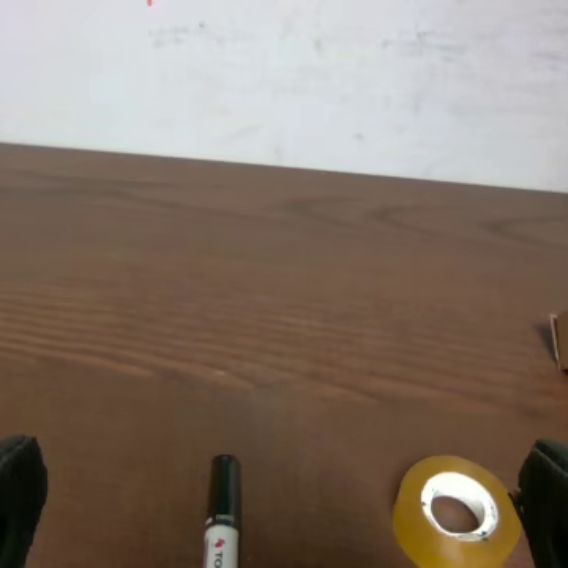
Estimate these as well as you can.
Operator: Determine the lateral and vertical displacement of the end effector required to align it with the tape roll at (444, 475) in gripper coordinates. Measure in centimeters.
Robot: Right: 8.2 centimeters, down: 12.3 centimeters.
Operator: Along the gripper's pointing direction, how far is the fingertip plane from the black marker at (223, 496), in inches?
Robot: 4.1 inches.
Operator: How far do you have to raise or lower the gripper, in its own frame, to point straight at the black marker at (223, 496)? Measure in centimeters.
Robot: Down: 12.4 centimeters.
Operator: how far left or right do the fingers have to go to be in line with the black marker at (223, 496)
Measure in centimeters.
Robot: Left: 2.6 centimeters.
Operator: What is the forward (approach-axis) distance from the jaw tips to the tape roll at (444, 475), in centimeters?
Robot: 11.5 centimeters.
